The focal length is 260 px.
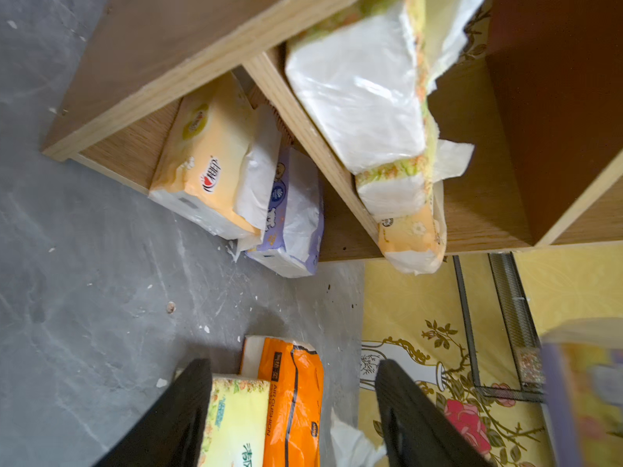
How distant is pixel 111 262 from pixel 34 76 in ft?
0.418

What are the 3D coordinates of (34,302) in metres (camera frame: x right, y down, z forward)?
(-0.172, 0.040, 0.148)

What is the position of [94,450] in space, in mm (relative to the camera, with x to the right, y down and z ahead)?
(-150, 139, 170)

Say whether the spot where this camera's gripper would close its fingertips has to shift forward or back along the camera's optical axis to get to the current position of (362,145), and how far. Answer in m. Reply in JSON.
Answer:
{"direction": "forward", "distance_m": 0.054}

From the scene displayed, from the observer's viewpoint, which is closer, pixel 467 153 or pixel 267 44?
pixel 267 44

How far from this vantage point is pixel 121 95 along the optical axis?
0.119m

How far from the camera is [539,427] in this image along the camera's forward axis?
2.044 ft

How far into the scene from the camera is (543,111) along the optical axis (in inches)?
9.51

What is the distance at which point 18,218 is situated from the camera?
0.473 feet

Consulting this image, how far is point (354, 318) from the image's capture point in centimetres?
75.5

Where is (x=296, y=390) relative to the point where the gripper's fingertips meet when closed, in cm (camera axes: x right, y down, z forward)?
(-0.9, 11.1, 19.0)

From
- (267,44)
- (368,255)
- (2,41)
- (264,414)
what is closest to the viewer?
(267,44)

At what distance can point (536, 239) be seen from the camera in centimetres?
28.9

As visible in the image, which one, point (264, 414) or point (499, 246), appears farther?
point (499, 246)

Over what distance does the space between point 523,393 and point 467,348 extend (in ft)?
0.496

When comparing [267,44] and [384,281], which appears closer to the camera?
[267,44]

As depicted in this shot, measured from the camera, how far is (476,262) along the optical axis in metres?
0.850

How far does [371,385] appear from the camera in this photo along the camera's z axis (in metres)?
0.777

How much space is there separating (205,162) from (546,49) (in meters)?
0.293

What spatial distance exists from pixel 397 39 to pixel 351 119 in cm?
4.1

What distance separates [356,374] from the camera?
711 millimetres

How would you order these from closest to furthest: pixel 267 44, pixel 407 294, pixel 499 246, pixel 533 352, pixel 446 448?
pixel 446 448 → pixel 267 44 → pixel 499 246 → pixel 533 352 → pixel 407 294

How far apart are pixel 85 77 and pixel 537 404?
3.062 feet

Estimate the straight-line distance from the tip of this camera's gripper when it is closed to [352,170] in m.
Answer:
0.120

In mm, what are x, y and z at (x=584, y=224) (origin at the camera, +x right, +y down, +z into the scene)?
(272, -9, 287)

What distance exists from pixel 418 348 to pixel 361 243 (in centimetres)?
55.7

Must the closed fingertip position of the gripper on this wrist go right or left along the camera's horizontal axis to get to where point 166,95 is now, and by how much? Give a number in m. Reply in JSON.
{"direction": "left", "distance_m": 0.058}
